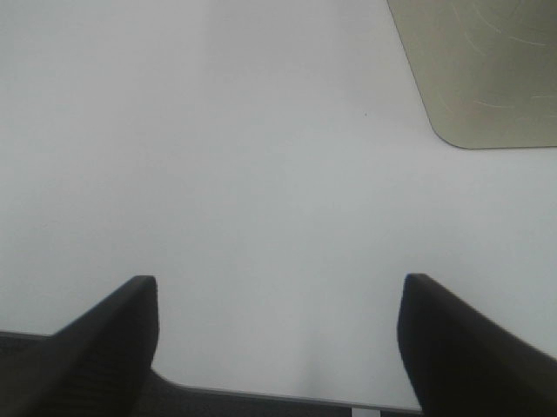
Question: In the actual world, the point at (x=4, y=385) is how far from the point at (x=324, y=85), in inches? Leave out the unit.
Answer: 17.5

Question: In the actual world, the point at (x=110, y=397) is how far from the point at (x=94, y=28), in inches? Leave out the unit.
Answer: 20.3

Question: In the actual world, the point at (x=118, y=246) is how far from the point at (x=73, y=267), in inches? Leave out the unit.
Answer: 1.5

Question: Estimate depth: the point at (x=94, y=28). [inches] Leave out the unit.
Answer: 20.1

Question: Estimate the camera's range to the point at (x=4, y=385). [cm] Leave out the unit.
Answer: 6.8

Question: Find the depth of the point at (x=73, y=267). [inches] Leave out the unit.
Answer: 13.9

